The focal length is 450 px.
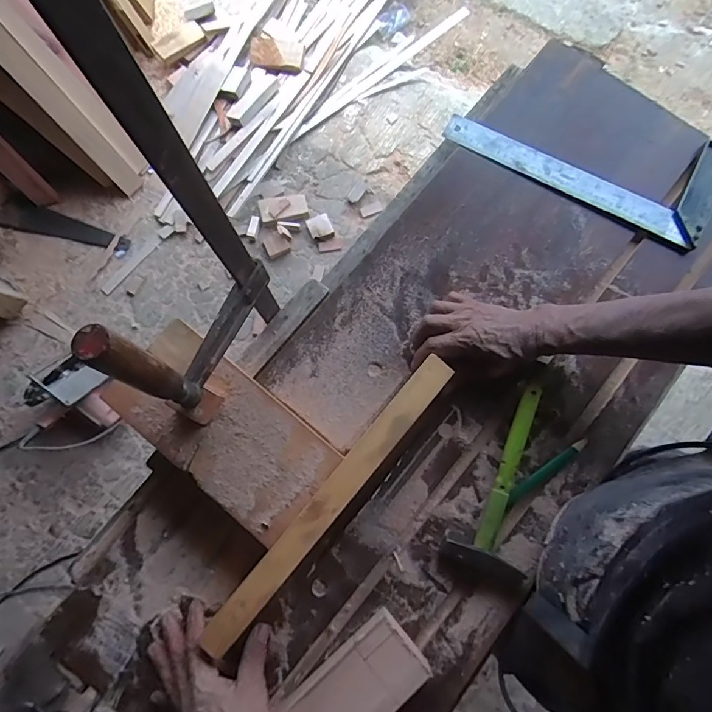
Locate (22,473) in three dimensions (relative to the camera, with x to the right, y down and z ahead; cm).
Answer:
(-96.6, 33.9, 130.4)

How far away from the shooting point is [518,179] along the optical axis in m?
0.597

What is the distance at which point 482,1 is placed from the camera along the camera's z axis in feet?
5.604

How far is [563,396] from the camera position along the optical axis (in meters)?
0.540

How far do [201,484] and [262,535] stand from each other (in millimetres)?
83

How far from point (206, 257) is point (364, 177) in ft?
1.885

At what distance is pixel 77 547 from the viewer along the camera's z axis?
1257 mm

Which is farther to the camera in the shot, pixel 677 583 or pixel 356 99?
pixel 356 99

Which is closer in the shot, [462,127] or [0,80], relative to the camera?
[462,127]

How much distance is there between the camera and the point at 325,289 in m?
0.562

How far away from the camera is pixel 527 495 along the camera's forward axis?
52.1cm

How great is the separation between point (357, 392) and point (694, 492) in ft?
1.117

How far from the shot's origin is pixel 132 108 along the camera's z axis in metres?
0.240

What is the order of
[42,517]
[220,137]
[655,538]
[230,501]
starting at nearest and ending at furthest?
[655,538] → [230,501] → [42,517] → [220,137]

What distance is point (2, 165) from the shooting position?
1.310m

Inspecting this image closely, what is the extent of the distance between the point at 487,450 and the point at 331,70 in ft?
4.867

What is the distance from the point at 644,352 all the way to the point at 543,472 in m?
0.171

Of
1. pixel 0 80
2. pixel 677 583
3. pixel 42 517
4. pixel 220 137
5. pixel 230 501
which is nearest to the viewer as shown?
pixel 677 583

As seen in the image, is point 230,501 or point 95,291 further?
point 95,291

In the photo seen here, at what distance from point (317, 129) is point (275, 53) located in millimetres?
287

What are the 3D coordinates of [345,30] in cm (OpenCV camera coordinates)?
(-3.5, -113.3, 156.6)

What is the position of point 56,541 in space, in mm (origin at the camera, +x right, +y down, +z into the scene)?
(-836, 518, 1258)

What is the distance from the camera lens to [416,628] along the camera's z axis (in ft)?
1.607
